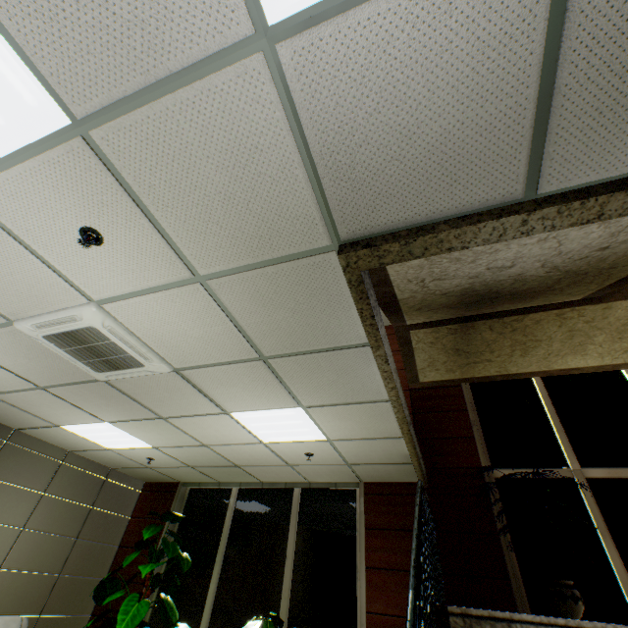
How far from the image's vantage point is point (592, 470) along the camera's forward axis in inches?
189

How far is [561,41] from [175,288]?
2.37 metres

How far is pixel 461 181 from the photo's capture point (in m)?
1.54

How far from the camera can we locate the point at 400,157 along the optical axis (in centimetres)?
148

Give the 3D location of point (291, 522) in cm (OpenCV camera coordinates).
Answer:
(-40, 377, 568)

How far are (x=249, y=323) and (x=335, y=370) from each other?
0.94 metres

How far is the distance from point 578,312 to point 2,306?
667 cm

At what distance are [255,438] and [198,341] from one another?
224 centimetres

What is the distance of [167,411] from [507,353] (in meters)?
5.37

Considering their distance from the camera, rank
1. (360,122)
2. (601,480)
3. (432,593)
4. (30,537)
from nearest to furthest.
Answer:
(360,122) → (432,593) → (601,480) → (30,537)

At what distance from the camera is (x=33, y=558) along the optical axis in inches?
198

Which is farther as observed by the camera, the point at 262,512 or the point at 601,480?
the point at 262,512

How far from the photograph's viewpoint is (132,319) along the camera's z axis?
2609 millimetres

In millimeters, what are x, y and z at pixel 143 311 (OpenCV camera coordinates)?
(-1365, -20, 2518)

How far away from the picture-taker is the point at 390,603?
4457 millimetres

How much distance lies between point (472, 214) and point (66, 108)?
2.05m

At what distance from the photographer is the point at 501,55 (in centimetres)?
118

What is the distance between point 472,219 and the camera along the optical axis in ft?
5.39

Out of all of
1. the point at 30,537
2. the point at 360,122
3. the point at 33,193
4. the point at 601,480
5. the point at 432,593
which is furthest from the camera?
the point at 30,537

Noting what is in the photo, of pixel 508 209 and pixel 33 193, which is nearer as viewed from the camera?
pixel 508 209

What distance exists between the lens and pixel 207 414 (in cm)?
399

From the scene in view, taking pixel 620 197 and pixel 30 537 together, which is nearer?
pixel 620 197

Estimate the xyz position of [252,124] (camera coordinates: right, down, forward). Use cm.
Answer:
(-28, -87, 143)
